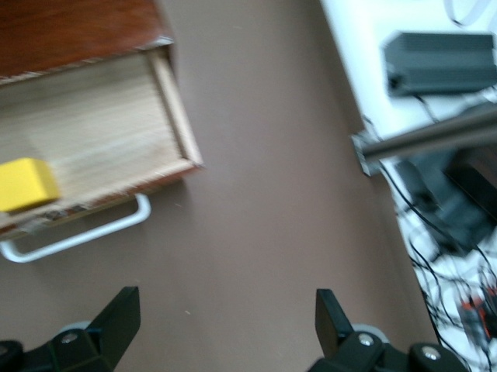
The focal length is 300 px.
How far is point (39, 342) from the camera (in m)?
0.473
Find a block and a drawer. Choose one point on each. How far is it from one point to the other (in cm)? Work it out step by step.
Block: pixel (27, 184), depth ≈ 32.6 cm
Drawer: pixel (101, 124), depth ≈ 39.0 cm
Difference across the image ≈ 9.4 cm
Depth difference = 39.0 - 32.6 = 6.4 cm
Straight-line distance = √(difference across the image² + depth difference²) = √(9.4² + 6.4²) = 11.4 cm
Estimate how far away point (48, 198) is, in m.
0.338
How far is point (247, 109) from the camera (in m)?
0.574
